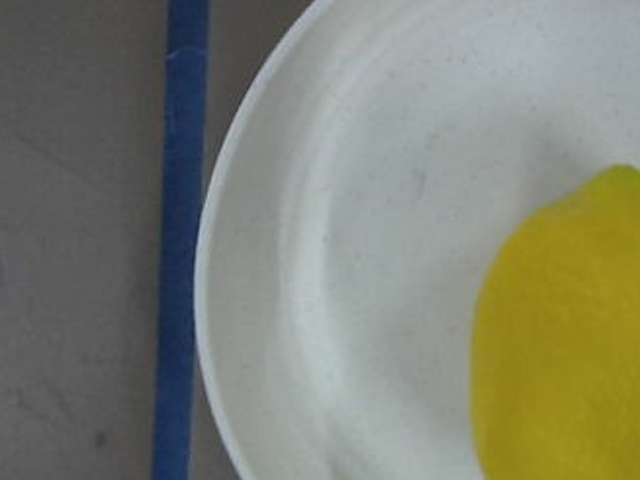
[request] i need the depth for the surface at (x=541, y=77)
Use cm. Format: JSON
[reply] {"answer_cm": 21.8}
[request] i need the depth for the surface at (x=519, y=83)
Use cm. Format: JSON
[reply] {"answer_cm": 21.8}
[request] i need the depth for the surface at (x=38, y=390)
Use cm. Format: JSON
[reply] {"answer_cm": 24.7}
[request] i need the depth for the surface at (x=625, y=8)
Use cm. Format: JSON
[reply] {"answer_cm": 21.2}
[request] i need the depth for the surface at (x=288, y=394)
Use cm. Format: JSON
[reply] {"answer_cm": 23.3}
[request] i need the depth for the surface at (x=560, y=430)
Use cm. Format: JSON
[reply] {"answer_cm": 18.1}
